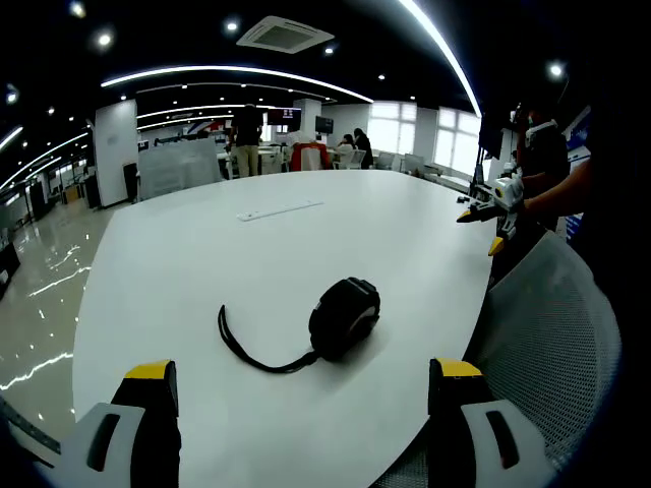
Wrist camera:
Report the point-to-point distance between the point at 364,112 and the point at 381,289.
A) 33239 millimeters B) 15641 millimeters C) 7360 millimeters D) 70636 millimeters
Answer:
C
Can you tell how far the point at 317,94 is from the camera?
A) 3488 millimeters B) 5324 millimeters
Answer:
B
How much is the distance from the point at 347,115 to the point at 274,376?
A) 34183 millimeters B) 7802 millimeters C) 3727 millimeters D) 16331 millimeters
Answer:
B
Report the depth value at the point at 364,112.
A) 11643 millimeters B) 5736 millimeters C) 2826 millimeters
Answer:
B
